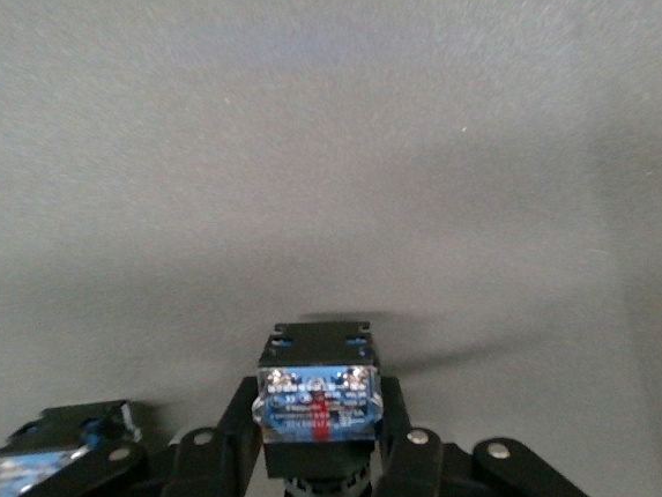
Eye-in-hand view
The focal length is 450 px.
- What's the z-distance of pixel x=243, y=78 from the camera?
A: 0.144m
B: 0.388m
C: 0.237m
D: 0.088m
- A
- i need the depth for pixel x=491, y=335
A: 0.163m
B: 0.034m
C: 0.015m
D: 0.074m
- A
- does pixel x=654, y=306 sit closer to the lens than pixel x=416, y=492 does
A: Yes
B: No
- B
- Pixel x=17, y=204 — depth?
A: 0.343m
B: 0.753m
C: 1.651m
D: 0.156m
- D
